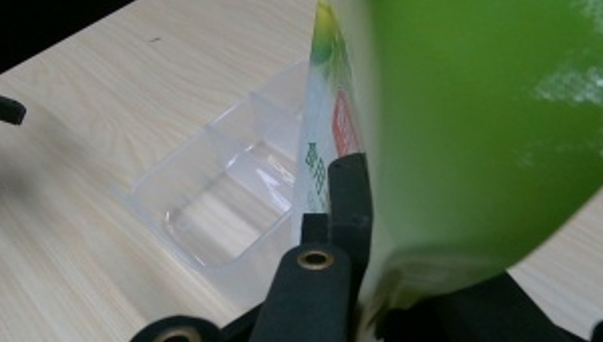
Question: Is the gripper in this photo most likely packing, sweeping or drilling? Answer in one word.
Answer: Packing

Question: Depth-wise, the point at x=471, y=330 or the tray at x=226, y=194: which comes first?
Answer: The point at x=471, y=330 is closer to the camera.

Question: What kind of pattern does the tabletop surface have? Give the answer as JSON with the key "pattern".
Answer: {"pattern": "wood grain"}

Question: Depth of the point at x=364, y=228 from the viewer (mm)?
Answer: Roughly 82 mm from the viewpoint.

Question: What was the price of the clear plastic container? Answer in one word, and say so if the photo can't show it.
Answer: Unknown

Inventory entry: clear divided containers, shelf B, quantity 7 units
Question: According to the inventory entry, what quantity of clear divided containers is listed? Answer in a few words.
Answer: 7 units

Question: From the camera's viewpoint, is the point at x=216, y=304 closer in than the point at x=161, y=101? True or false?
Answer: true

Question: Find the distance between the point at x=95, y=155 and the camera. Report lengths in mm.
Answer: Estimated at 455 mm.

